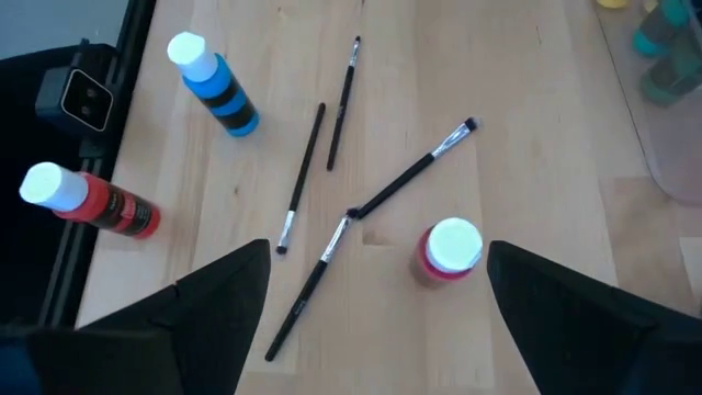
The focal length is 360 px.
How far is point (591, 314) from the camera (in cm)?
6.7
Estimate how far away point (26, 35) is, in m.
0.39
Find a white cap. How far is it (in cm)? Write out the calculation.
Location: (52, 188)
Edges: (46, 206), (63, 168)
Size in pixels = √((63 − 46)² + (206 − 168)²) = 42 px
Actual size ≈ 2.5 cm
Distance = focal length × actual size / size in pixels = 360 × 2.5 / 42 = 21.4 cm
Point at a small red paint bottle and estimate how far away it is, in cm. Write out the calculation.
Location: (83, 199)
Edges: (23, 180), (159, 221)
Size in pixels = √((159 − 23)² + (221 − 180)²) = 142 px
Actual size ≈ 9.9 cm
Distance = focal length × actual size / size in pixels = 360 × 9.9 / 142 = 25.1 cm
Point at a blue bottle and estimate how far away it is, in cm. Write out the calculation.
Location: (211, 81)
Edges: (196, 95), (231, 72)
Size in pixels = √((231 − 196)² + (95 − 72)²) = 42 px
Actual size ≈ 3.1 cm
Distance = focal length × actual size / size in pixels = 360 × 3.1 / 42 = 26.6 cm
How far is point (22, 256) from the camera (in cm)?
31.0
